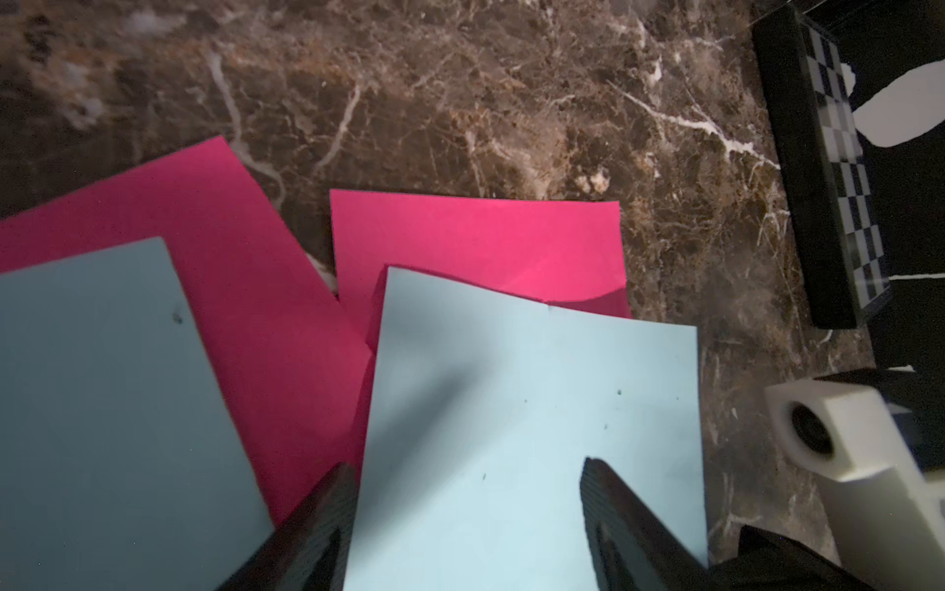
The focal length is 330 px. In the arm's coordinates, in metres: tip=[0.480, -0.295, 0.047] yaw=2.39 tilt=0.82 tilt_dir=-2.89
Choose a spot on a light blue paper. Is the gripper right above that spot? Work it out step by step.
Light blue paper: pixel (517, 386)
Where the gripper would land: (433, 455)
Gap right in the image ≈ 0.036 m
Gap up in the image ≈ 0.020 m
Image right, in the arm's axes = (cos(yaw), sin(yaw)) = (cos(2.39), sin(2.39)) = (-0.731, 0.683)
Image up, in the arm's axes = (-sin(yaw), cos(yaw)) = (-0.683, -0.731)
Move = gap right · image right + gap up · image up = 0.036 · (-0.731, 0.683) + 0.020 · (-0.683, -0.731) = (-0.040, 0.010) m
Goal = tip + move = (0.480, -0.295) + (-0.040, 0.010) = (0.440, -0.285) m
Length of the move = √((-0.040)² + 0.010²) = 0.041 m
Lined up (within 0.02 m)? 0.041 ≥ 0.02, so no
